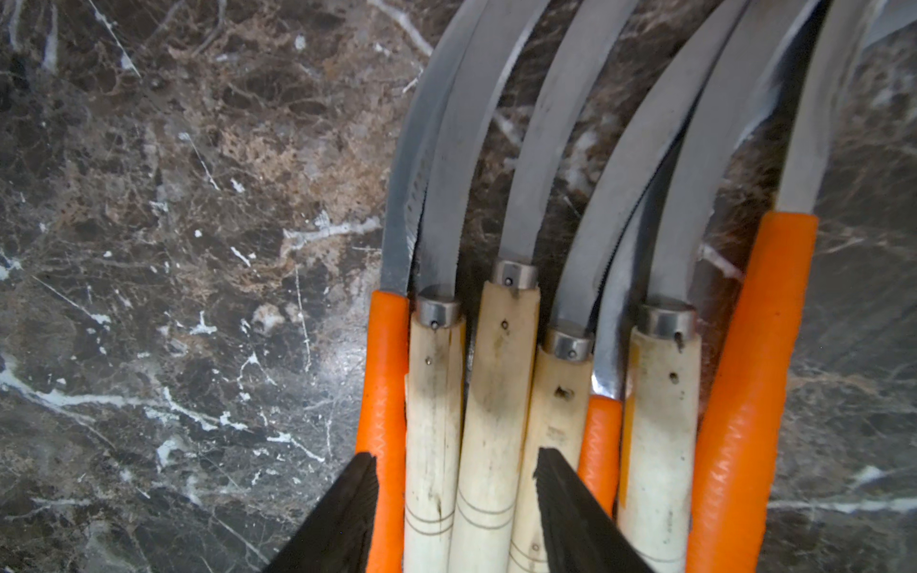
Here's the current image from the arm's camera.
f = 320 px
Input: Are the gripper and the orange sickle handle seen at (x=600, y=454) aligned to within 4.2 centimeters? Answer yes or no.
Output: no
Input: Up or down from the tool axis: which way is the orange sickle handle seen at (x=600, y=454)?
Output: down
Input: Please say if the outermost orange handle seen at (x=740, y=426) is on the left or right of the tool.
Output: right
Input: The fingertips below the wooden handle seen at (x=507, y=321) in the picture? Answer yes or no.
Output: yes
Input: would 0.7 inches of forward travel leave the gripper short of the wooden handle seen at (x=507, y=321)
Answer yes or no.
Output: yes
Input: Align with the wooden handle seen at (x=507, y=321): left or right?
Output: right
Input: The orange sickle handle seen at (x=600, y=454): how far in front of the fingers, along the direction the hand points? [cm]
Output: 2.1 centimeters
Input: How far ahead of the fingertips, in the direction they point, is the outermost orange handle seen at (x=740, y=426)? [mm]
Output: 16 millimeters
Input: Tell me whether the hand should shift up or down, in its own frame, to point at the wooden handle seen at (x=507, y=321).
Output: up
